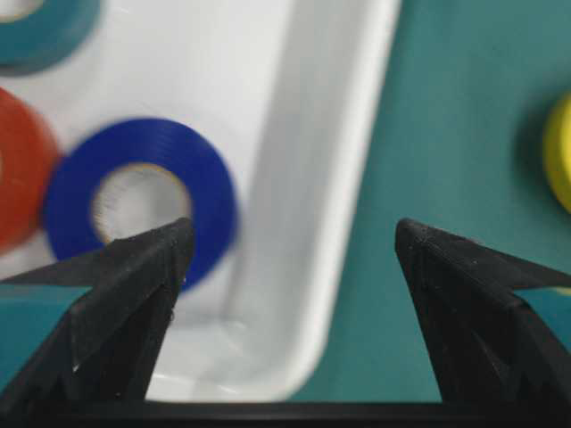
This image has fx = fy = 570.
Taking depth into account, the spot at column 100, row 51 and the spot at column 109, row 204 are 69 millimeters apart.
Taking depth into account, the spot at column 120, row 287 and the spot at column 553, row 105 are 208 millimeters apart.
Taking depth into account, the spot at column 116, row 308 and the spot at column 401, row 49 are 181 millimeters apart.
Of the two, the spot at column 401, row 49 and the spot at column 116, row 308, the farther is the spot at column 401, row 49.
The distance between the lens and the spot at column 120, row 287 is 115 millimeters.
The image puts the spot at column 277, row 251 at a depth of 232 millimeters.
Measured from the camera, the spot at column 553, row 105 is 244 millimeters away.
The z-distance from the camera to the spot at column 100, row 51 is 243 millimeters.
